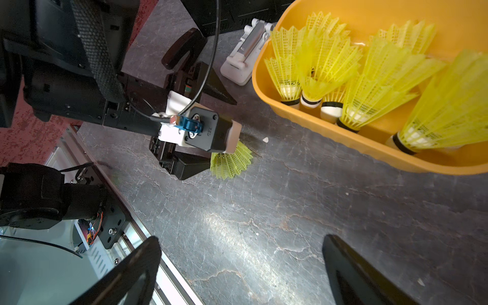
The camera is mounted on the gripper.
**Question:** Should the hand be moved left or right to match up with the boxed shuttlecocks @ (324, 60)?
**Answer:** right

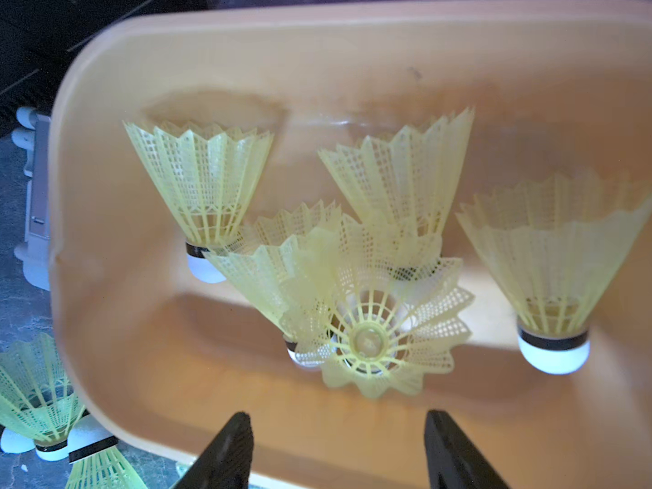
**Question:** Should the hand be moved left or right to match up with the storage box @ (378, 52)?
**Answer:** right

